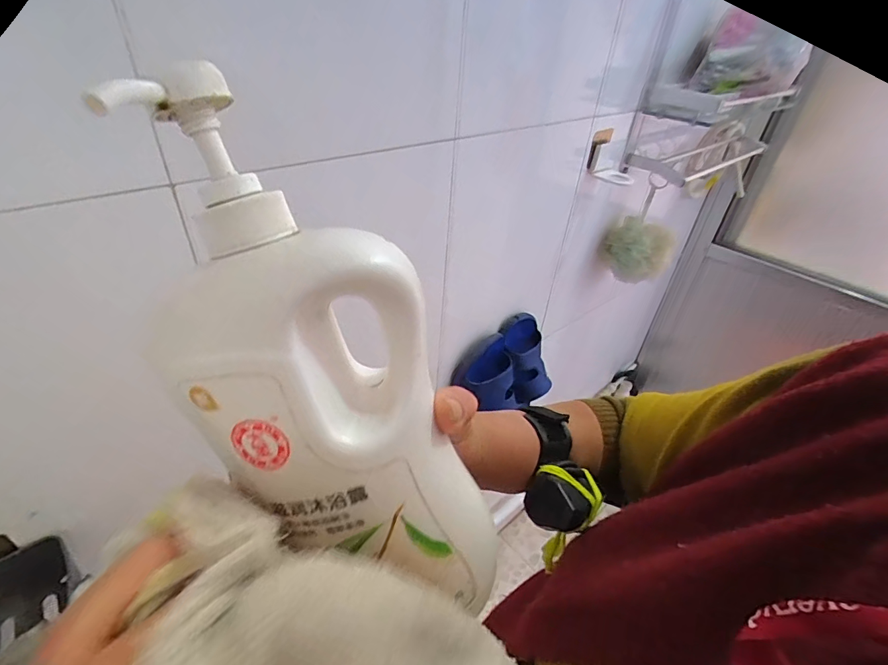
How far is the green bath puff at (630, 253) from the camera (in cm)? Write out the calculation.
Endpoints: (598, 248), (672, 247)
Physical span ≈ 15.6 cm
Apparent span = sqrt((672 - 598)^2 + (248 - 247)^2) = 74 px
Focal length ≈ 430 px
Distance from the camera = focal length * physical span / apparent span = 430 * 15.6 / 74 = 90.6 cm
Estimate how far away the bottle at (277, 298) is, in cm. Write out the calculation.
Endpoints: (92, 89), (476, 613)
Physical span ≈ 27.0 cm
Apparent span = sqrt((476 - 92)^2 + (613 - 89)^2) = 650 px
Distance from the camera = focal length * physical span / apparent span = 430 * 27.0 / 650 = 17.9 cm
